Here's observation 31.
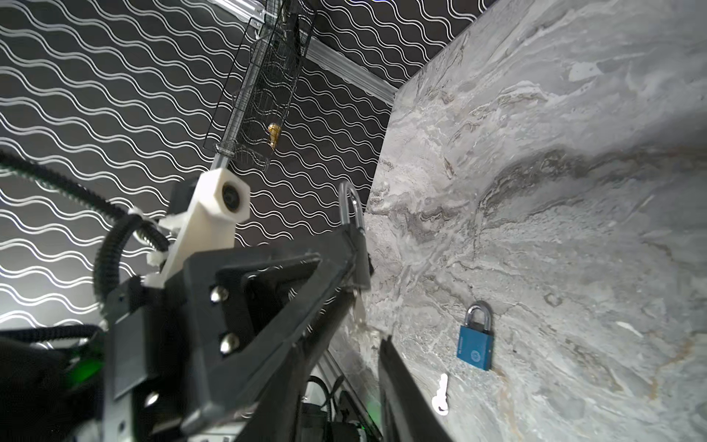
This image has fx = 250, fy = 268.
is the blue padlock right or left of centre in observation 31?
right
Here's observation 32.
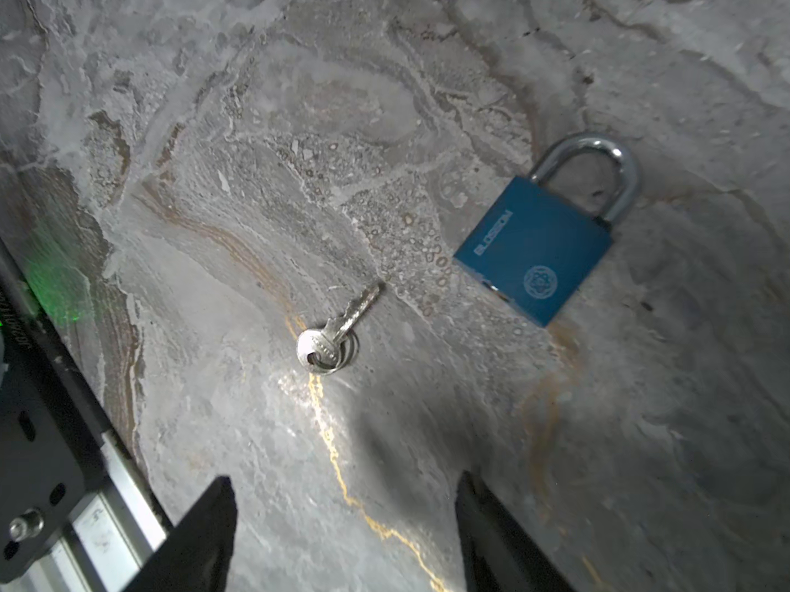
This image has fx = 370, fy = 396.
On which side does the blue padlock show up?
right
